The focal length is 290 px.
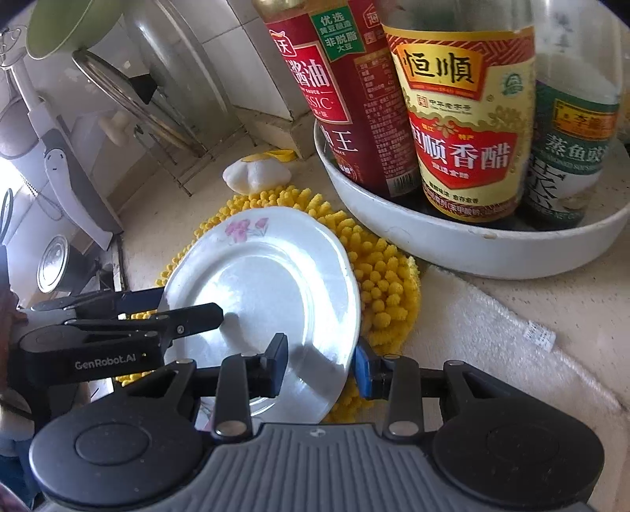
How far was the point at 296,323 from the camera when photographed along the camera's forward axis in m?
0.147

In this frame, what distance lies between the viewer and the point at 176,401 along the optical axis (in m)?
0.063

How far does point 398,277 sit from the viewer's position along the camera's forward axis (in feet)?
0.558

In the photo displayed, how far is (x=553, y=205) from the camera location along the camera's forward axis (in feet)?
0.406

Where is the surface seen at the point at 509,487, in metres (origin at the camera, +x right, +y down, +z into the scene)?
(0.035, 0.038, 0.033)

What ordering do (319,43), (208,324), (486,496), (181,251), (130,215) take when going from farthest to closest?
(130,215) → (181,251) → (208,324) → (319,43) → (486,496)

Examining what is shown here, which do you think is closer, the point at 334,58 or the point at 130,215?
the point at 334,58

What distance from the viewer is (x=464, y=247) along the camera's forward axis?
0.141 meters

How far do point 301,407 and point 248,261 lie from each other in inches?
3.73

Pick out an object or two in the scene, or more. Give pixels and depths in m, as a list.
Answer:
- plate (268, 284): 0.166 m
- white towel (492, 335): 0.140 m

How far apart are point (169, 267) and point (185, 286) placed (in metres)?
0.088

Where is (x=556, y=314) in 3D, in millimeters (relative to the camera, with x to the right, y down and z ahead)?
(144, 24, 132)

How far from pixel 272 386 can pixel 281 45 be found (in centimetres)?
15.0

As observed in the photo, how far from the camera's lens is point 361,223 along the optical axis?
0.210m

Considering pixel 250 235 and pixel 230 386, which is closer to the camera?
pixel 230 386

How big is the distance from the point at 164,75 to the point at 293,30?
0.956 feet

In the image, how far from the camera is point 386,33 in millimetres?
84

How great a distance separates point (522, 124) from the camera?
86mm
